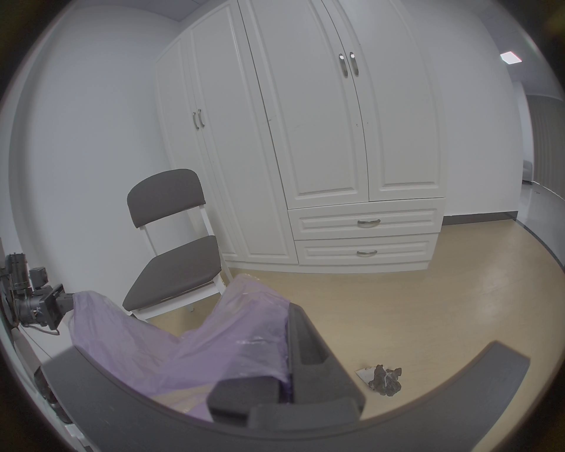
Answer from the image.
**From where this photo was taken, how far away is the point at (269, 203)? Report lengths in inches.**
31.7

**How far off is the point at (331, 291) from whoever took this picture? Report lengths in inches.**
30.8

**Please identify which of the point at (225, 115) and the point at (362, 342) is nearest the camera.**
point at (362, 342)

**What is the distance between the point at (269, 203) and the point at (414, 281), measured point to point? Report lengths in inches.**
36.2

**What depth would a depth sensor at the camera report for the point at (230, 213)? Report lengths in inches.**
36.2

